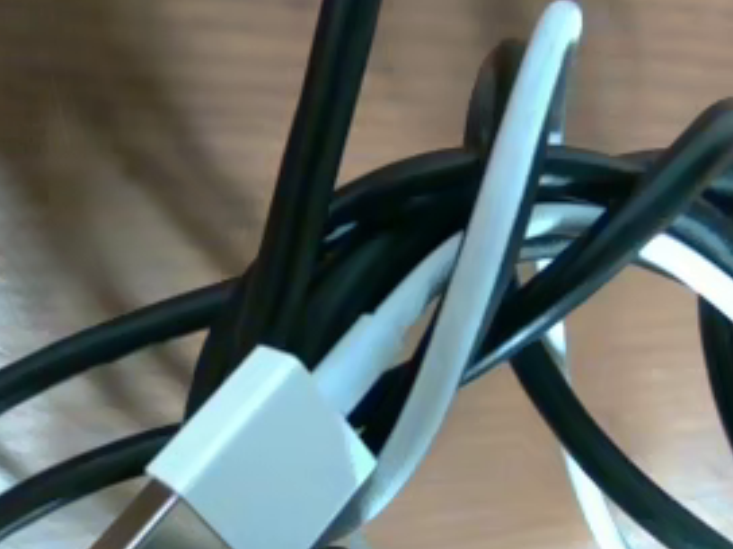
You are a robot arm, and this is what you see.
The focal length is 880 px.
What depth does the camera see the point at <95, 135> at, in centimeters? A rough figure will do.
13 cm
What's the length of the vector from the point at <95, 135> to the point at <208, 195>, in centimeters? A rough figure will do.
2 cm
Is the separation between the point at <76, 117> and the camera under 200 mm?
yes
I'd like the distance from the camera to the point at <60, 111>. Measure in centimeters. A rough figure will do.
13 cm
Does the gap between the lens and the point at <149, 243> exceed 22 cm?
no
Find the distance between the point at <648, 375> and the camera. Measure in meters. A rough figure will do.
0.23 m
